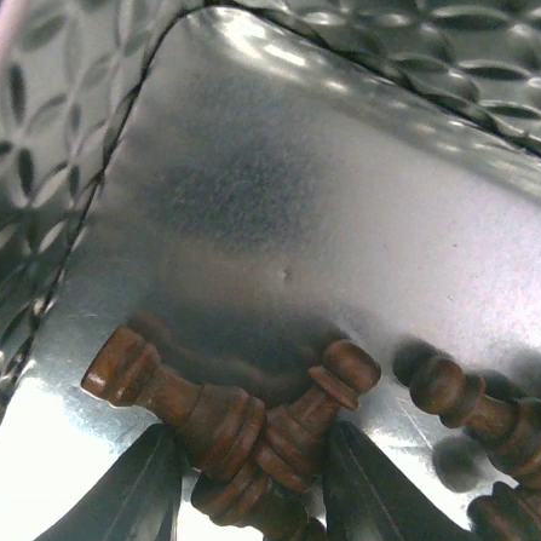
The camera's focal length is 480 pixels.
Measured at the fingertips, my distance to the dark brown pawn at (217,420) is 15 millimetres.
